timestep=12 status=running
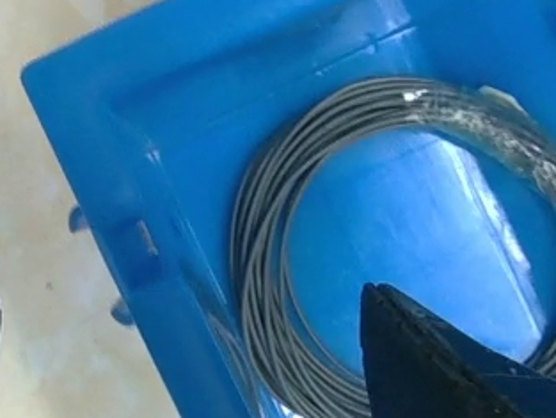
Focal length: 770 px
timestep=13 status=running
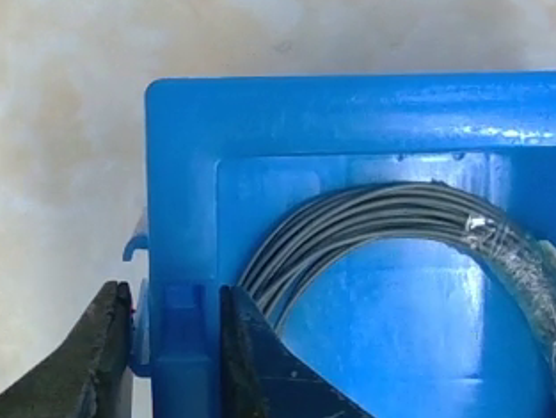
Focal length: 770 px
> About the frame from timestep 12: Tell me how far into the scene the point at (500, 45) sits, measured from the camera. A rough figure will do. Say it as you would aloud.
Twenty-five centimetres
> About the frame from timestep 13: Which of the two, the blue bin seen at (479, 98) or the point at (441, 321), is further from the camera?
The point at (441, 321)
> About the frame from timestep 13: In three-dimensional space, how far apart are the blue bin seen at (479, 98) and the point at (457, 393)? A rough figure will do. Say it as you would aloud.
Fourteen centimetres
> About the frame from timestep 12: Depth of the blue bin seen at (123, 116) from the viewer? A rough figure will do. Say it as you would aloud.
Thirteen centimetres
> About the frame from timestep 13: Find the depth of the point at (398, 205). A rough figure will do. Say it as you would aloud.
Twenty-three centimetres
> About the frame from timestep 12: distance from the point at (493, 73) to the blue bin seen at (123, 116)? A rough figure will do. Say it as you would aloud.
Fifteen centimetres
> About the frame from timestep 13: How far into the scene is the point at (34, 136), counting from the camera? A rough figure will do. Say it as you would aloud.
Twenty-three centimetres
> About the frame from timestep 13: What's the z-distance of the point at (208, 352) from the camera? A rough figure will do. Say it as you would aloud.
Twelve centimetres
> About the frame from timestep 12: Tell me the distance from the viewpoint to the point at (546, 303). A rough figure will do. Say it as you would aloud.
Twenty-five centimetres
